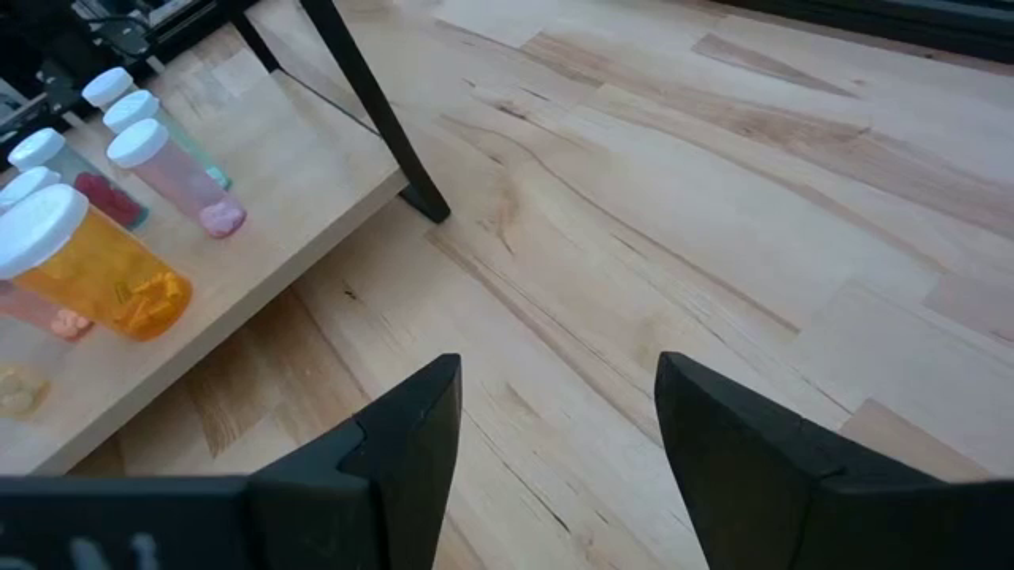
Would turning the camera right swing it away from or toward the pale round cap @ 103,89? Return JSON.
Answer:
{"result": "away from"}
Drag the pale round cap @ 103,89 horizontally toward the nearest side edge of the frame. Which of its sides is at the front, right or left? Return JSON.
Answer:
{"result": "left"}
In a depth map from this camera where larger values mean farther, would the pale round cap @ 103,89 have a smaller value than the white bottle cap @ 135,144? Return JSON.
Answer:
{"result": "no"}
